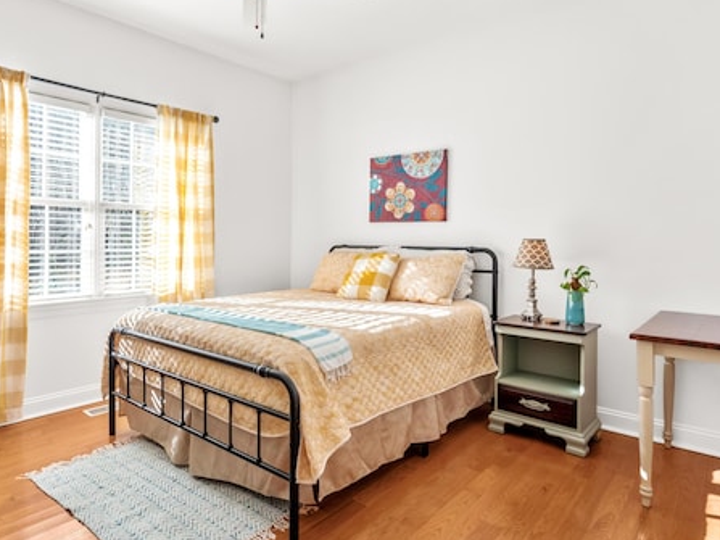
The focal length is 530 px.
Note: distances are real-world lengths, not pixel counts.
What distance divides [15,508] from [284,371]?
4.41 ft

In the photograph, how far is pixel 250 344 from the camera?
223 cm

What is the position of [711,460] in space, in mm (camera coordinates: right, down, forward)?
(1816, 987, 3035)

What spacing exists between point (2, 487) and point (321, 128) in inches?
140

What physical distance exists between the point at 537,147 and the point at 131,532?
124 inches

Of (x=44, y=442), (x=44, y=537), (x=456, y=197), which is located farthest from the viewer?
(x=456, y=197)

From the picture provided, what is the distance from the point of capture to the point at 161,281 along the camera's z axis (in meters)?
3.76

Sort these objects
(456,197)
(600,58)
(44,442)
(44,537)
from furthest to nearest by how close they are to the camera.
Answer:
(456,197) → (600,58) → (44,442) → (44,537)

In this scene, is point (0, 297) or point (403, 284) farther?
point (403, 284)

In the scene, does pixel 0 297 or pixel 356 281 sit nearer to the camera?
pixel 0 297

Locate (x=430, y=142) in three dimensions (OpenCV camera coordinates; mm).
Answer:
(524, -967, 4038)

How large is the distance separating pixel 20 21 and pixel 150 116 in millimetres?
991

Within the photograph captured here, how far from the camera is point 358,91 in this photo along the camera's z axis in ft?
14.5

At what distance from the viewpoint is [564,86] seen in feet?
11.4

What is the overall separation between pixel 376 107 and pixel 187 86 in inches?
60.0

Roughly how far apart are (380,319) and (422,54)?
2.30 m

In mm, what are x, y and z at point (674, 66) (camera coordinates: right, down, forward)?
(1737, -1139, 3112)

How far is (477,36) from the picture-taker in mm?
3776

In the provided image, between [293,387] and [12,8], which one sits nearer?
[293,387]

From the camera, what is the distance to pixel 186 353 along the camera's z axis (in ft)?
8.05

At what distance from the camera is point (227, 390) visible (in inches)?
90.0

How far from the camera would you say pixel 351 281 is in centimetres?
375

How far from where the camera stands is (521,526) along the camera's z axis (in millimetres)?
2291
